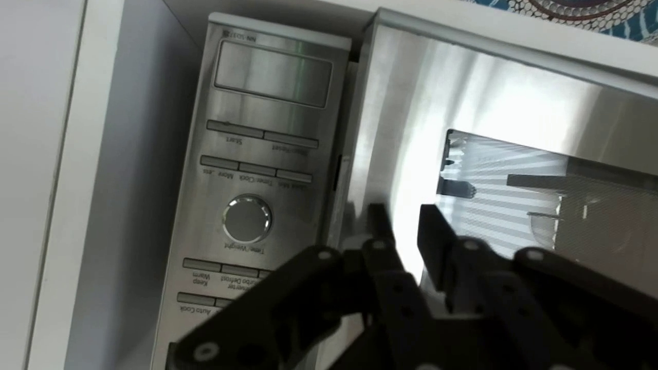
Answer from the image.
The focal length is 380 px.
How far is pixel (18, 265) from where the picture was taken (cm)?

It's about 21.0 centimeters away.

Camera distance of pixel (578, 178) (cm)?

It's about 22.2 centimeters away.

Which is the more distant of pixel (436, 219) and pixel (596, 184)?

It would be pixel (596, 184).

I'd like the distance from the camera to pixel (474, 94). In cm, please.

Approximately 20.1 centimeters.

